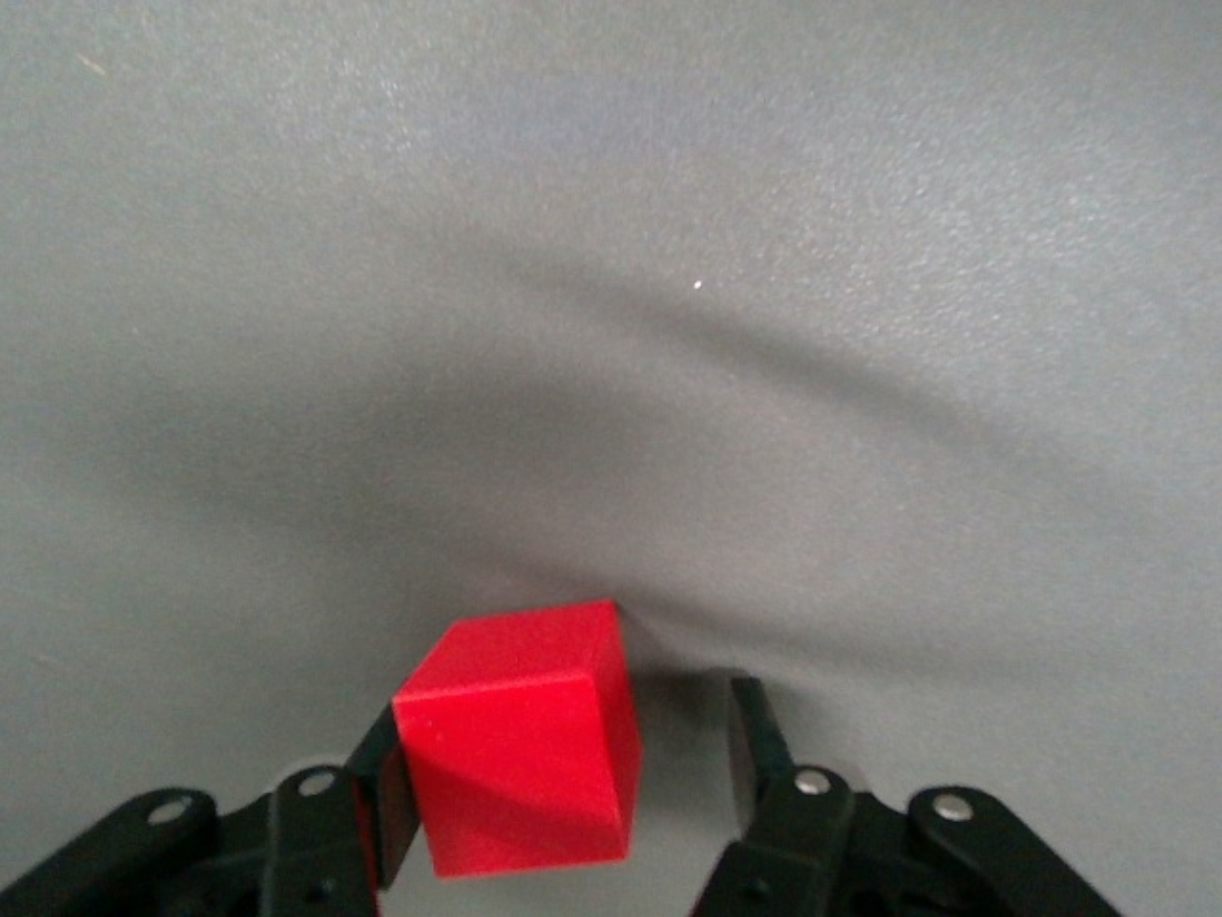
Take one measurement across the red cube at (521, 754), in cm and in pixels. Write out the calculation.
Physical size ≈ 4.7 cm
Endpoints: (501, 616), (537, 865)
Apparent size = √((537 - 501)² + (865 - 616)²) = 252 px
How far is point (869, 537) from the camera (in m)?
0.153
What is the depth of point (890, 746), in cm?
16.0
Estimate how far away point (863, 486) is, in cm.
15.2
